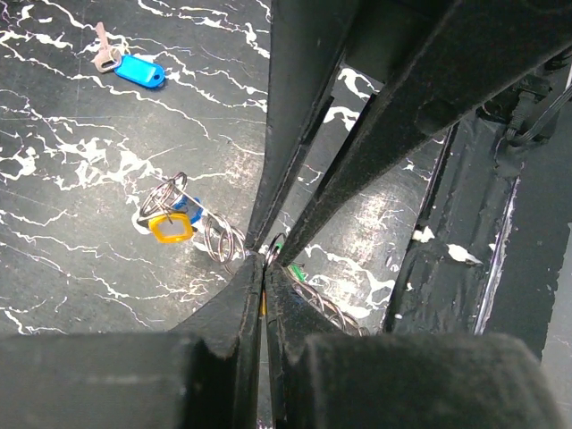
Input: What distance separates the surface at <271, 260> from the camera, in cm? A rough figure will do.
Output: Approximately 14 cm.
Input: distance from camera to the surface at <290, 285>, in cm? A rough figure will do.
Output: The camera is 11 cm from the surface at <290, 285>.
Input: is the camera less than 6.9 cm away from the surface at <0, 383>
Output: yes
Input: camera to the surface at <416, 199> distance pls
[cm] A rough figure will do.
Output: Close to 33 cm.
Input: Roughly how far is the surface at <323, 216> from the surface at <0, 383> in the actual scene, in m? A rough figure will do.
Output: Close to 0.10 m.
